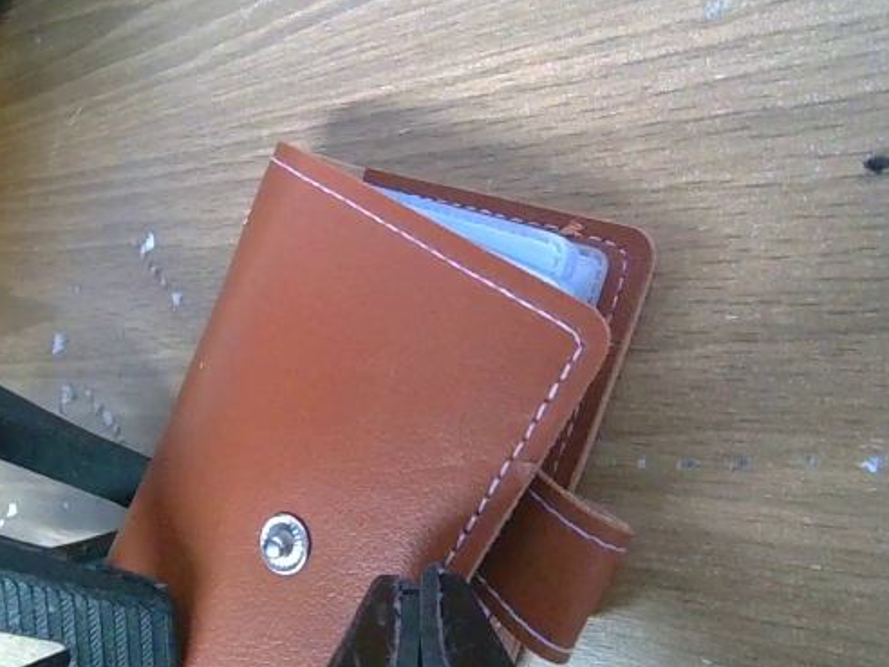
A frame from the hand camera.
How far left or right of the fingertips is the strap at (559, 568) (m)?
Probably 0.019 m right.
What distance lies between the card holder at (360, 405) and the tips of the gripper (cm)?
roughly 3.0 cm
